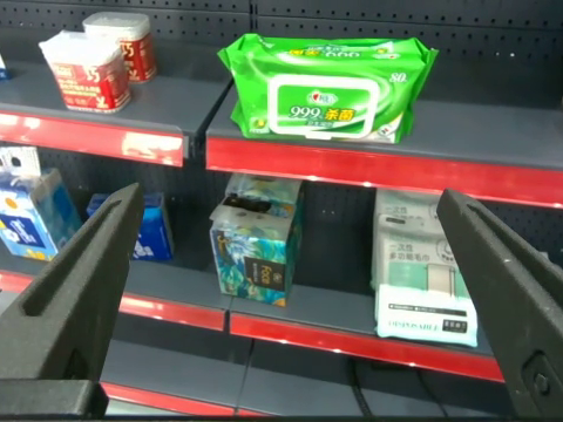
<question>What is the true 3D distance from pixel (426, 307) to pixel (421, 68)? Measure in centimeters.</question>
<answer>45 cm.</answer>
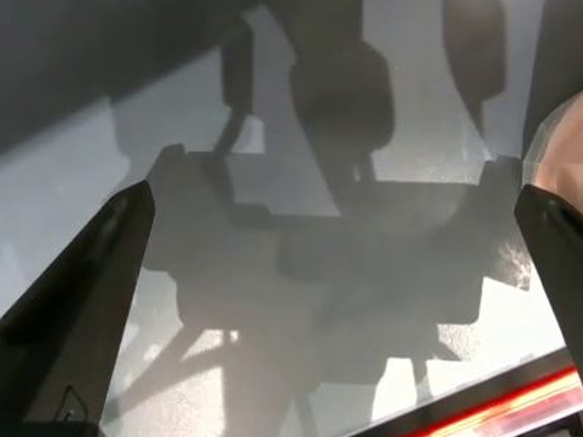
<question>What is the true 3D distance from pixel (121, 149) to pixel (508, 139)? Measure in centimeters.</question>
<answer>13 cm.</answer>
